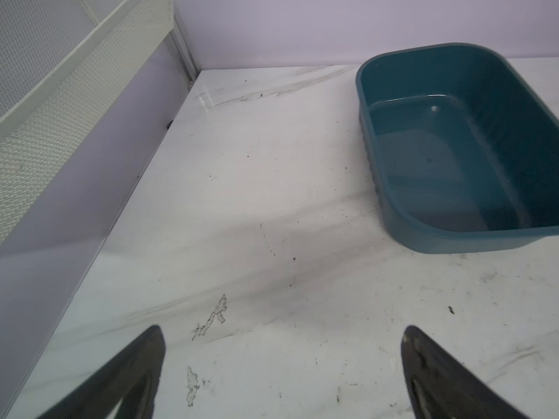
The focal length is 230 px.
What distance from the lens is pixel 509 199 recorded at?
0.794 feet

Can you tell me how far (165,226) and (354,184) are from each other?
0.805 feet

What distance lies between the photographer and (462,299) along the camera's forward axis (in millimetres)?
211

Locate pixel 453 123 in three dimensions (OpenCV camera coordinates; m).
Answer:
(0.229, -0.106, 0.304)

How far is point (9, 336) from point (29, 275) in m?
0.057

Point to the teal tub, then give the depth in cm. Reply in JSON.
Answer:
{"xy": [464, 145], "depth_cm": 28.5}

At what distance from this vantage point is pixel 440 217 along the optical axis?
0.811ft

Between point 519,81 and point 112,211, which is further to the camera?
point 112,211

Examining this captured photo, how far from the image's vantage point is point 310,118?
1.178ft

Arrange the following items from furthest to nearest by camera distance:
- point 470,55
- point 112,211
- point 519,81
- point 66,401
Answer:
point 112,211, point 470,55, point 519,81, point 66,401

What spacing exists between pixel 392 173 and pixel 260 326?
8.68 inches

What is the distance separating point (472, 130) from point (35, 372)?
556mm

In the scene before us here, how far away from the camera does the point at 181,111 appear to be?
1.393 ft

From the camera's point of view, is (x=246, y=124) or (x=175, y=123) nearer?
(x=246, y=124)

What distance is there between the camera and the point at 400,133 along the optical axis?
1.018ft

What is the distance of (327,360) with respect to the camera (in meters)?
0.208

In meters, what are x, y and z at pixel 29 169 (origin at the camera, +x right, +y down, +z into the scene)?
(-0.166, -0.025, 0.160)

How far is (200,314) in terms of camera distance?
0.810ft
